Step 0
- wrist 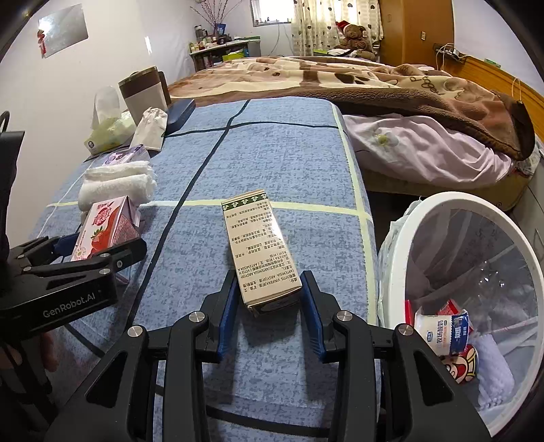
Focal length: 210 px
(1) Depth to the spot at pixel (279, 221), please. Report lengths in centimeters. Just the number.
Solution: 15.6
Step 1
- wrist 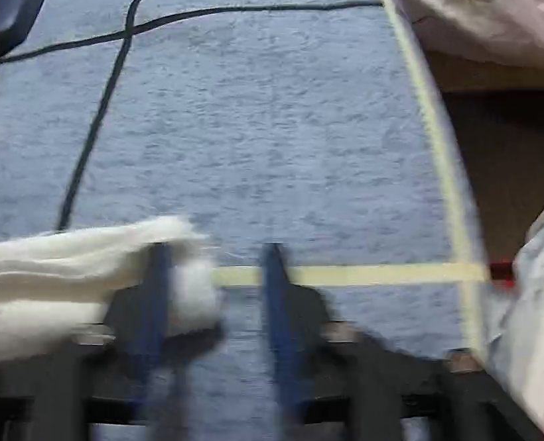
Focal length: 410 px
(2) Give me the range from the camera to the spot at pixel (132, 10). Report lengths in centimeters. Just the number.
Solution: 23.4
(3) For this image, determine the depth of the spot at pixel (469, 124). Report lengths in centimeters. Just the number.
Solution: 67.8
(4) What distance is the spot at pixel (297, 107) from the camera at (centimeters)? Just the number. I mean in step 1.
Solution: 17.4
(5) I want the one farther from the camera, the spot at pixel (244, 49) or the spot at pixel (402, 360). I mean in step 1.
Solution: spot at pixel (244, 49)
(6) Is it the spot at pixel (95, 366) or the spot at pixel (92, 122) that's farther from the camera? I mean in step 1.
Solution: spot at pixel (92, 122)
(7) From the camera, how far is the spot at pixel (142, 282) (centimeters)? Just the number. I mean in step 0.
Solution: 13.7
